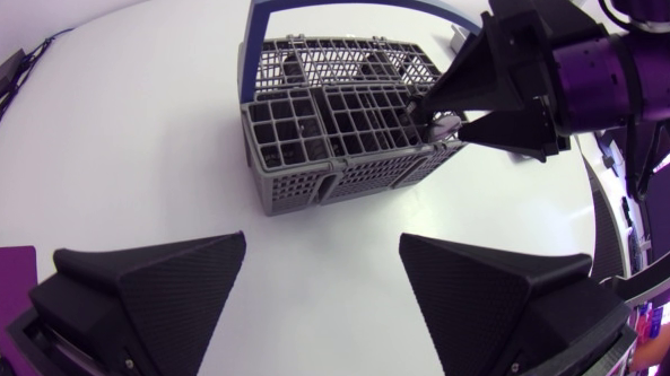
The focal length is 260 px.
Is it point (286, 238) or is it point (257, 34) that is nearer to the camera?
point (257, 34)

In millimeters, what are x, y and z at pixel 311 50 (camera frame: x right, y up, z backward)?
(-22, 134, -222)

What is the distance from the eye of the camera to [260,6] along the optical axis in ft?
0.36

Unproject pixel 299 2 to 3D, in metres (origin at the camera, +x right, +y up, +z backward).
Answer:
(-0.019, 0.105, -0.117)

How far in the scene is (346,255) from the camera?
0.920 feet

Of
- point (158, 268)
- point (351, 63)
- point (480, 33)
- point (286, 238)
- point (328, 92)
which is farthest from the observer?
point (286, 238)

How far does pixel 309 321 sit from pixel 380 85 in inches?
9.73

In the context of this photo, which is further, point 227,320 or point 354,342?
point 354,342

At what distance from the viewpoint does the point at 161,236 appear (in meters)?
0.23

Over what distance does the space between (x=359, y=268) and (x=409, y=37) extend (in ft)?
1.64

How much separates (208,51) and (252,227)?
304mm

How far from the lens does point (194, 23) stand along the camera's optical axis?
363 mm

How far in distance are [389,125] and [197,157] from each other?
0.22 metres

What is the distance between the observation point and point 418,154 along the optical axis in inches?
8.51

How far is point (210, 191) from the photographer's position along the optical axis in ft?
0.88

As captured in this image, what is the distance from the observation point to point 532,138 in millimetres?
153

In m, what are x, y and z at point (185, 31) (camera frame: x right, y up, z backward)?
(-0.276, 0.291, -0.351)

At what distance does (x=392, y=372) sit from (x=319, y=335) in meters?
0.10

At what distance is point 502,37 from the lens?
0.09m

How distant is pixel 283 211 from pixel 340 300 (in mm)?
116

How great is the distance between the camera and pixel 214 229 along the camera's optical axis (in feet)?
0.83

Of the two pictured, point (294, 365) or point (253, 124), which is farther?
point (294, 365)

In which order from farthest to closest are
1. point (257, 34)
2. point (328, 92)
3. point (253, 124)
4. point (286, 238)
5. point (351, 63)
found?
point (286, 238) > point (351, 63) > point (328, 92) > point (253, 124) > point (257, 34)
